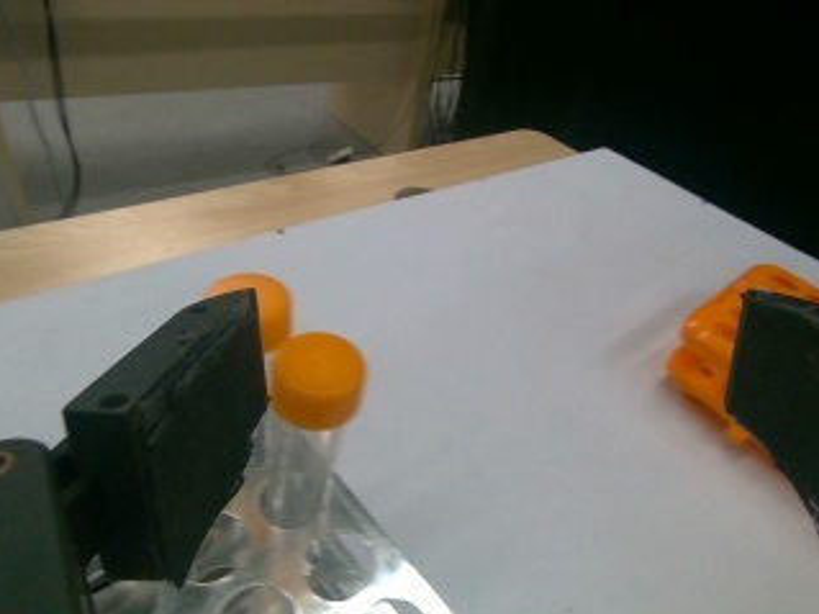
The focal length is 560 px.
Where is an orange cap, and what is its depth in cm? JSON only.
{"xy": [319, 368], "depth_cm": 12.1}
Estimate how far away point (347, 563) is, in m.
0.14
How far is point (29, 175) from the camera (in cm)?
133.4
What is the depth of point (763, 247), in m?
0.49
